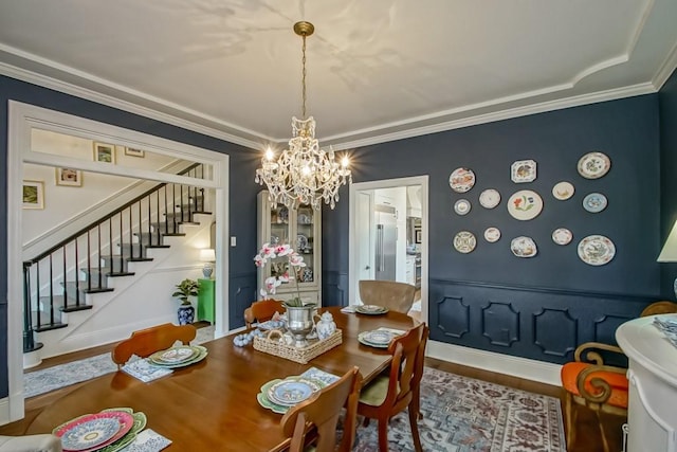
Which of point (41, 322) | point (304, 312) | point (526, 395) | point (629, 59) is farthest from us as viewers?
point (41, 322)

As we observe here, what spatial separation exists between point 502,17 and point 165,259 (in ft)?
16.6

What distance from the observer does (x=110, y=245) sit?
4605 millimetres

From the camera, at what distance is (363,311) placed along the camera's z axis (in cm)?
265

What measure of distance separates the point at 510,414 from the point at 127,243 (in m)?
5.35

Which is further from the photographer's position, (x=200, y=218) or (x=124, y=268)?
(x=200, y=218)

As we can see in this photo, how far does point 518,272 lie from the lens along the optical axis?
124 inches

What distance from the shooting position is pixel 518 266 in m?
3.15

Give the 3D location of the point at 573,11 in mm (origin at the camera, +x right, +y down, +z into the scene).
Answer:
(1364, -1245, 1810)

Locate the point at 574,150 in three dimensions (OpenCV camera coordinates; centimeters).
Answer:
(219, -70, 290)

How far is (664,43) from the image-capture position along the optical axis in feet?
6.69

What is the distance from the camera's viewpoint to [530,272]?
10.1 ft

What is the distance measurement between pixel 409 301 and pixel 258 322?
1403 mm

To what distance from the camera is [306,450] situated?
4.26 feet

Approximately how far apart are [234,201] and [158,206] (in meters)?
1.96

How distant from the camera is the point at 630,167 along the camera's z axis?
269 cm

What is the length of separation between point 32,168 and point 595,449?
637cm

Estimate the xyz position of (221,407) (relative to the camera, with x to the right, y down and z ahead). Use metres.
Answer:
(-0.45, 0.70, 1.21)

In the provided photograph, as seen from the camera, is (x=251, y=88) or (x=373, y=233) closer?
(x=251, y=88)

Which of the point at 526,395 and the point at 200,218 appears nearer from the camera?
the point at 526,395

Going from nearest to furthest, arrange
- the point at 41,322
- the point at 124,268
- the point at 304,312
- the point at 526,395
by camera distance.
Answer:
the point at 304,312 → the point at 526,395 → the point at 41,322 → the point at 124,268

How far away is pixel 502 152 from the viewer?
3246 mm

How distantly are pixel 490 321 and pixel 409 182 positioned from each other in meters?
1.77
